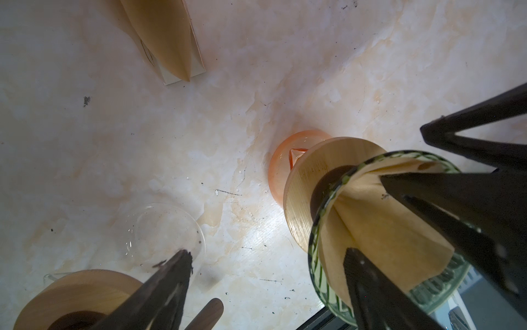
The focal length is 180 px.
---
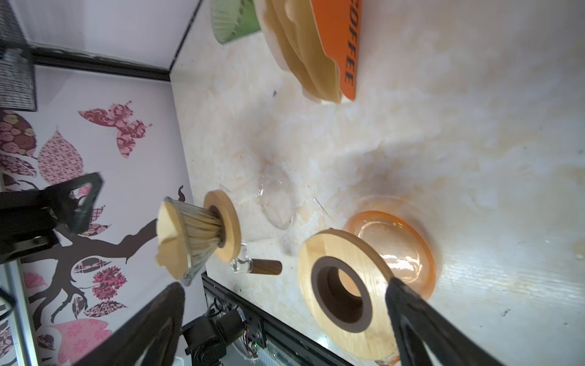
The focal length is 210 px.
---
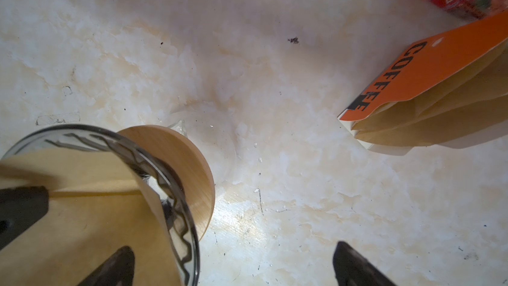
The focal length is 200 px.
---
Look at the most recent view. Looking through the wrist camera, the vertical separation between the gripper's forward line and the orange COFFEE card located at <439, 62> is 2.5 in up.
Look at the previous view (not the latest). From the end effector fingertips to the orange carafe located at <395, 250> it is 7.6 in.
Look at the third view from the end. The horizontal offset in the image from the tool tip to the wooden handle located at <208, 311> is 2.6 in to the left.
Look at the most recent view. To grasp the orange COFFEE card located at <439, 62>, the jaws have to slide right.
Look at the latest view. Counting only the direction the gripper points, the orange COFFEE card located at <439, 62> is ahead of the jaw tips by 4.3 in.
